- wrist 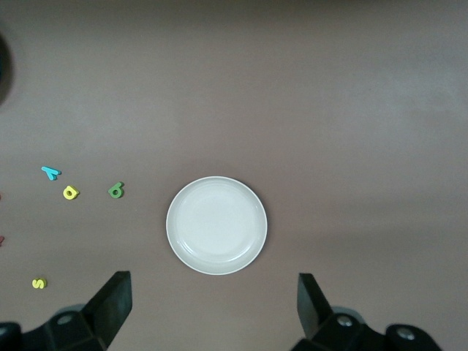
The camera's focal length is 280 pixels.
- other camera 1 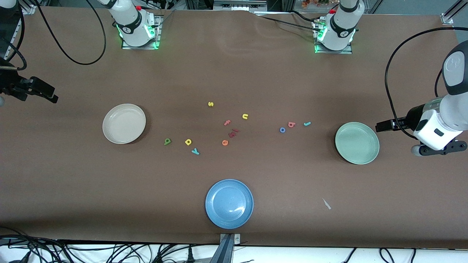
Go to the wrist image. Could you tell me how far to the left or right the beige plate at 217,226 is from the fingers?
2.4 centimetres left
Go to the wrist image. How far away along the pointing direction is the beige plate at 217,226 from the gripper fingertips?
40.3 centimetres
